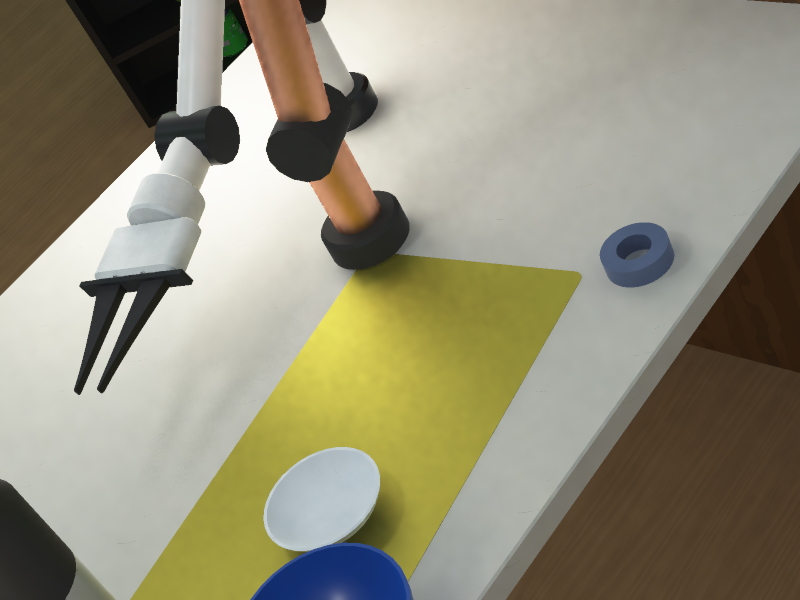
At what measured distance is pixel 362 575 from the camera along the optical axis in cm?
111.2

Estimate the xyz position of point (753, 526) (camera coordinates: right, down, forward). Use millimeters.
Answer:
(440, 282, 1801)

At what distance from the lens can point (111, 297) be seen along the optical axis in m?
1.327

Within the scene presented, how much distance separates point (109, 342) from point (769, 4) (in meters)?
0.768

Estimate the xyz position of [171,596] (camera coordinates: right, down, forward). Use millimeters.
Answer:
(-193, 251, 1223)

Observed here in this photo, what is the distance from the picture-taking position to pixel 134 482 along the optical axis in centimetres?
134.7

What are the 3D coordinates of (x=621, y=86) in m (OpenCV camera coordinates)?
(0.227, -0.219, 1.481)

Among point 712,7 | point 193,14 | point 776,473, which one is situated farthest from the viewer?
point 776,473

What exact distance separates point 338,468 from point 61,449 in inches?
13.44

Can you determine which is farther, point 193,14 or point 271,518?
point 193,14

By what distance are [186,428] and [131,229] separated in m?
0.195

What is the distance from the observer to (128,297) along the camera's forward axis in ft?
5.146

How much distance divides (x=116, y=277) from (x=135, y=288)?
21 millimetres

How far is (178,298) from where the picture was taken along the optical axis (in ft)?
5.018

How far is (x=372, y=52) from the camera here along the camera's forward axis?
1.730m

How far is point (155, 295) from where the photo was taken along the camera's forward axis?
129.7 centimetres

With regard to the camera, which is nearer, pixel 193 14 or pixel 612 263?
pixel 612 263

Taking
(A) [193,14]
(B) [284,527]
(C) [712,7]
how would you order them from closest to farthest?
(B) [284,527], (A) [193,14], (C) [712,7]

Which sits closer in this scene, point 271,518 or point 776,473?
point 271,518

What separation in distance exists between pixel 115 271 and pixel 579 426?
1.499 ft

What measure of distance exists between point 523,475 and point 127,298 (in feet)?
1.916

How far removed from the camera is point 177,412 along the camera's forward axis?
54.92 inches

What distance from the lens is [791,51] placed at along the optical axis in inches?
55.50
